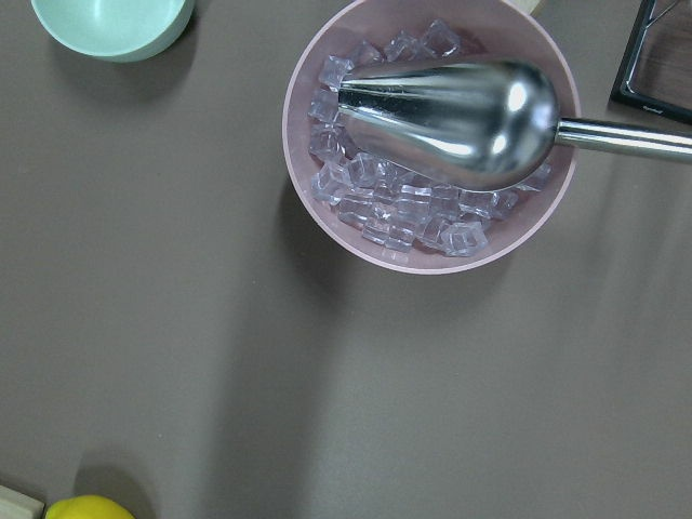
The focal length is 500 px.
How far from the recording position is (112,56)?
400 millimetres

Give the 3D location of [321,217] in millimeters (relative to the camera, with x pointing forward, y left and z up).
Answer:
(348, 18, 28)

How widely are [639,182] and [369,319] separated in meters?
0.256

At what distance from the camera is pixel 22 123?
1.471 feet

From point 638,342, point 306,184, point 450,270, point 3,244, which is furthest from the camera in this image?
point 3,244

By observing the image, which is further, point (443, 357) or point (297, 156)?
point (443, 357)

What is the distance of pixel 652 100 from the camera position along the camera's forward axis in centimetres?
41.4

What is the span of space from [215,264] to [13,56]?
26.6cm

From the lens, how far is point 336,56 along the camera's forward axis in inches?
14.39

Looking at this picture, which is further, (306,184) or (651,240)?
(651,240)

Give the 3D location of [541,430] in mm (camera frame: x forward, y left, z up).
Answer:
(420, -163, -145)

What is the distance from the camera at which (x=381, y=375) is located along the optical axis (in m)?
0.427

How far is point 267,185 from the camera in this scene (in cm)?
43.6

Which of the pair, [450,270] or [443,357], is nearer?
[450,270]

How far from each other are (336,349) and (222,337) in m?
0.100

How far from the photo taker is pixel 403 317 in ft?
1.404

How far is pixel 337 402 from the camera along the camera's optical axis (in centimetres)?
42.9

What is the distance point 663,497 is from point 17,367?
0.566 m

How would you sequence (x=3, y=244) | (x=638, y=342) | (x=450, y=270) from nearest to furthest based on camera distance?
(x=450, y=270)
(x=638, y=342)
(x=3, y=244)

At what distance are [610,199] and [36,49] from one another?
52.3cm

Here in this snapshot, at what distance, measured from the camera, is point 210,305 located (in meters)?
0.436

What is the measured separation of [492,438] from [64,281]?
0.396m

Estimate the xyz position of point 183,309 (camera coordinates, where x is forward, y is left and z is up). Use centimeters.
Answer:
(43.7, 14.3, -4.5)
